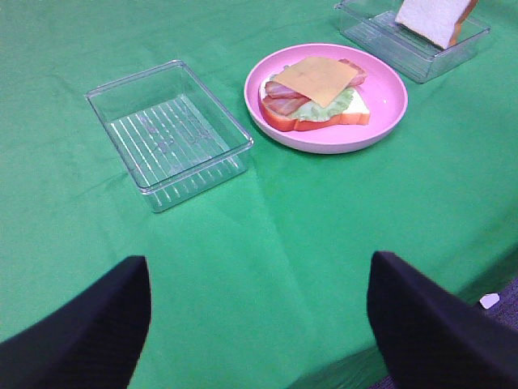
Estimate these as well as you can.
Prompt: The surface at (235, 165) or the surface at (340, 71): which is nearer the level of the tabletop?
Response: The surface at (235, 165)

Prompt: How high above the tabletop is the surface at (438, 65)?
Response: 0.020 m

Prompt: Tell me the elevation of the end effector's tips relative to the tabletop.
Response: 0.244 m

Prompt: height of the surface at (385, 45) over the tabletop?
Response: 0.021 m

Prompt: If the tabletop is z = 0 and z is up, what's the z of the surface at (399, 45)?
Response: 0.033 m

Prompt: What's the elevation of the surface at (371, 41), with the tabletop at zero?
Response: 0.016 m

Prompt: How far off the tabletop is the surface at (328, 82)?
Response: 0.040 m

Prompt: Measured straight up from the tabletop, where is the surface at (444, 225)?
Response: 0.000 m

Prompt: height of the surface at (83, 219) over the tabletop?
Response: 0.000 m

